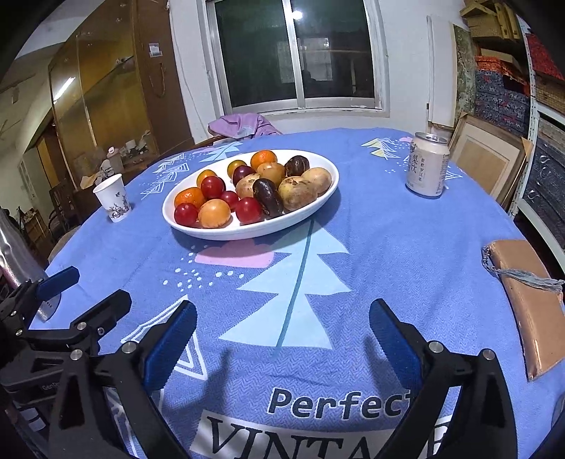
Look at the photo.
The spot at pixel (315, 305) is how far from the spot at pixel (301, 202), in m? 0.119 meters.
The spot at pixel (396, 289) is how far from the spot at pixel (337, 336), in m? 0.069 meters.
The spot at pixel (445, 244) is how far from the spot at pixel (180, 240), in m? 0.327 meters.
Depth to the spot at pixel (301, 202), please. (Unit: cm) 24.2 centimeters.
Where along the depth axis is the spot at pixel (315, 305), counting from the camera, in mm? 172 millimeters.
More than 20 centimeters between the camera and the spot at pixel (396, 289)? No.
